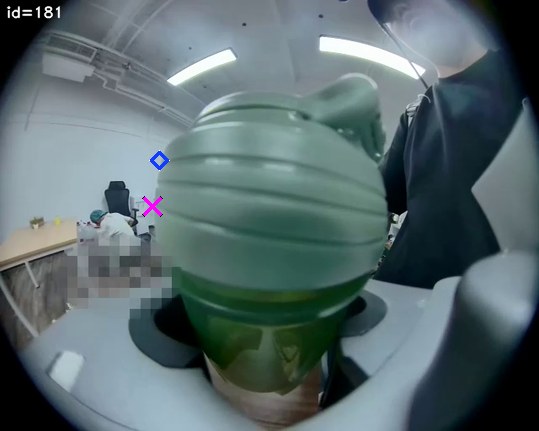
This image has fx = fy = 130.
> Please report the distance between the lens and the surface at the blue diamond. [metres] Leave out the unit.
2.48
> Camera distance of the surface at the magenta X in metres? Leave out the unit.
2.56
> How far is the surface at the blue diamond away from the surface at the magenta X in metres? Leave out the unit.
1.18
